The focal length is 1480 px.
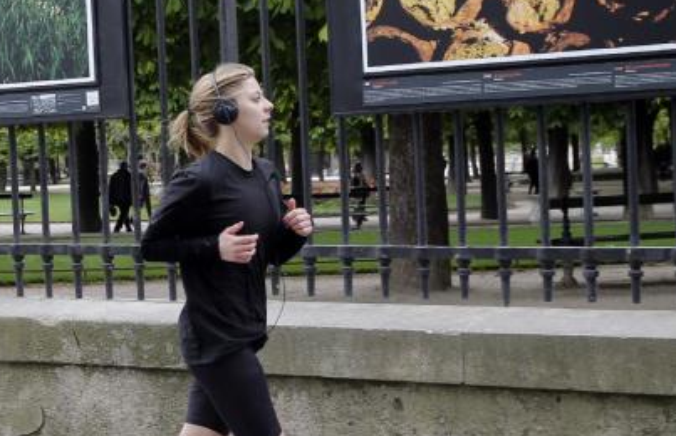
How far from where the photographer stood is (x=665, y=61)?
534 centimetres

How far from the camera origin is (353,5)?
19.3ft

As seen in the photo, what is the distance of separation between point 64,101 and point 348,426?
6.42ft

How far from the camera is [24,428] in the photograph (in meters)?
6.36

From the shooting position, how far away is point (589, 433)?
531cm

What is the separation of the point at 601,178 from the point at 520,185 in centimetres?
1674

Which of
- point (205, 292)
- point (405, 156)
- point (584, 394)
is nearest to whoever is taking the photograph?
point (205, 292)

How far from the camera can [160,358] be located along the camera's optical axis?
595cm

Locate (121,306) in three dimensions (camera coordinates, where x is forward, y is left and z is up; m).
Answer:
(6.23, 0.92, -0.38)

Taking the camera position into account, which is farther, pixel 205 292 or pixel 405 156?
pixel 405 156

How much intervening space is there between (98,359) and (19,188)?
3.26ft

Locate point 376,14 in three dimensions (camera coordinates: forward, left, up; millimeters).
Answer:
(5841, -151, 802)

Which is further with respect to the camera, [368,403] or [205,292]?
[368,403]

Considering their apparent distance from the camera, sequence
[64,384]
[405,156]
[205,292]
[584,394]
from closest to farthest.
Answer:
[205,292] → [584,394] → [64,384] → [405,156]

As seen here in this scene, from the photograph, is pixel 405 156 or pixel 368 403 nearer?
pixel 368 403

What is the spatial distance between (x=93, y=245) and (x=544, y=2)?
2238 millimetres

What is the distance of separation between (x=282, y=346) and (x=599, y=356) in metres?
1.22

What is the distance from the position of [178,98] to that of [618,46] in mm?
9539

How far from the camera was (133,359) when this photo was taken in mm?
6012

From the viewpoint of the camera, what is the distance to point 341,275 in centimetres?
664

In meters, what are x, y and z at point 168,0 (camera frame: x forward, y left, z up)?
(12.49, 1.44, 1.85)

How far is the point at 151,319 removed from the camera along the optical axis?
600 cm

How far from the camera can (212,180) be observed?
4.45 m
